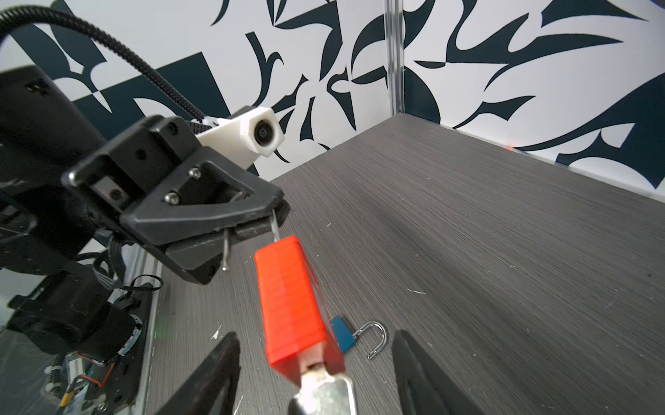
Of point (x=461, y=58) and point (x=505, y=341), point (x=461, y=58) is higher.
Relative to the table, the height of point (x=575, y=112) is 0.06 meters.
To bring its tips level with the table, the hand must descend 0.21 meters.
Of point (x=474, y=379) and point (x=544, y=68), point (x=544, y=68) is higher.
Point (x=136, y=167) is 0.26 meters above the table.
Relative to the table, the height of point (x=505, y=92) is 0.08 meters.
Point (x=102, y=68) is 0.32 meters above the table.
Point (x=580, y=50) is 0.14 meters above the table.
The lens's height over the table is 0.30 meters.
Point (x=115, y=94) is 0.27 meters above the table.
